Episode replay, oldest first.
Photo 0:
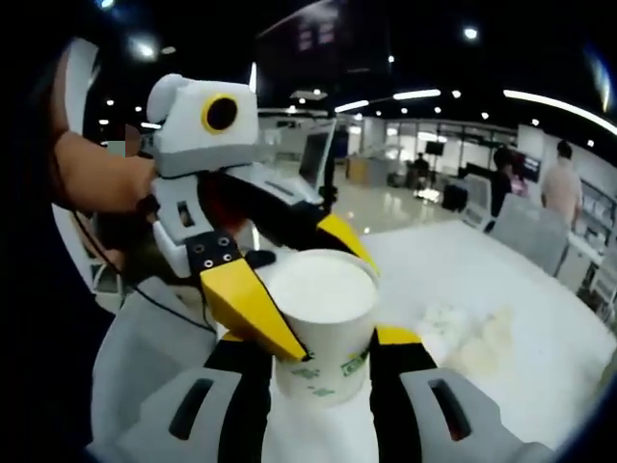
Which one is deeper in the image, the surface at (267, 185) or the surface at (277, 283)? The surface at (267, 185).
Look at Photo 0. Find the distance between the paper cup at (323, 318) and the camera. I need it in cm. 6.8 cm.
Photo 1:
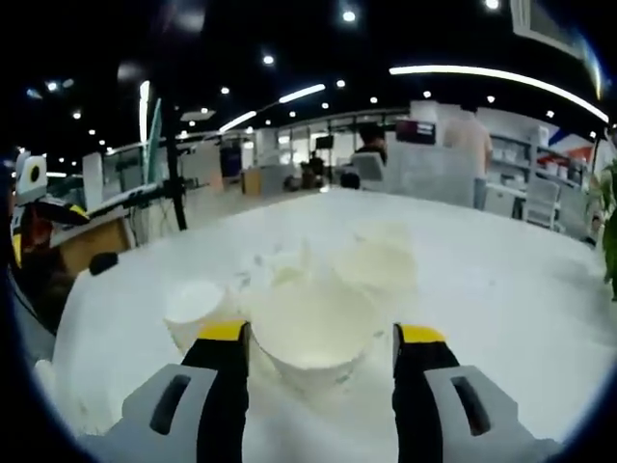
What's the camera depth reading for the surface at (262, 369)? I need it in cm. 14.7 cm.
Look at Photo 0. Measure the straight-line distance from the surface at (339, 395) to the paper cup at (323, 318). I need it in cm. 6.5 cm.
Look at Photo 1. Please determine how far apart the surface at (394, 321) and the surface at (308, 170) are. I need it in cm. 593.5 cm.
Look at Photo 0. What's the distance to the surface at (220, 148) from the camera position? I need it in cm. 11.9 cm.
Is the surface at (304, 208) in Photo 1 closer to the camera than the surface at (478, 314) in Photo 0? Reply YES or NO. NO.
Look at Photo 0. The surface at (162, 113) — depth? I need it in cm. 8.6 cm.
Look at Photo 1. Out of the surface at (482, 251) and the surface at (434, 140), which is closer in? The surface at (482, 251).
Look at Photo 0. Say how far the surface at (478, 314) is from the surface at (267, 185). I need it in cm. 53.5 cm.
